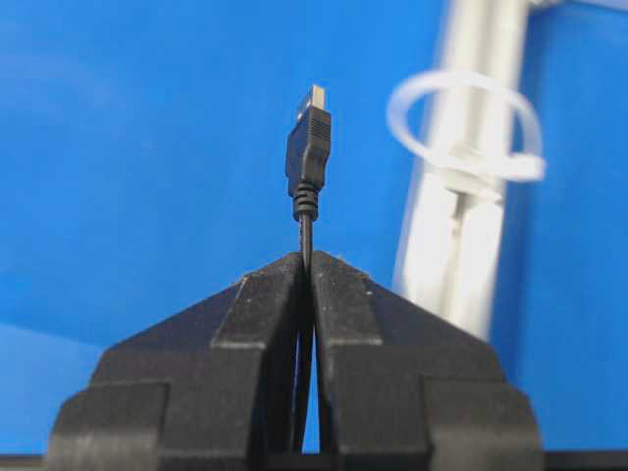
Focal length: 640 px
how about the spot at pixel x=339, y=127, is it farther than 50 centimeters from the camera no
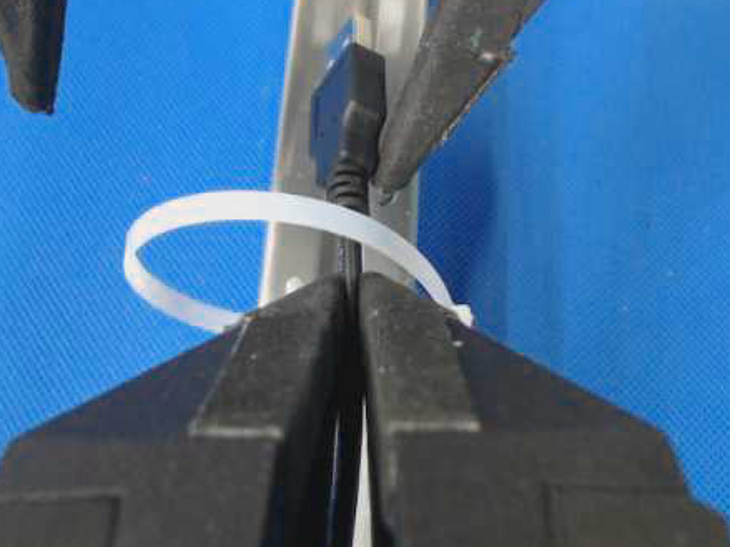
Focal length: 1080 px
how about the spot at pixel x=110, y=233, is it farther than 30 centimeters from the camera no
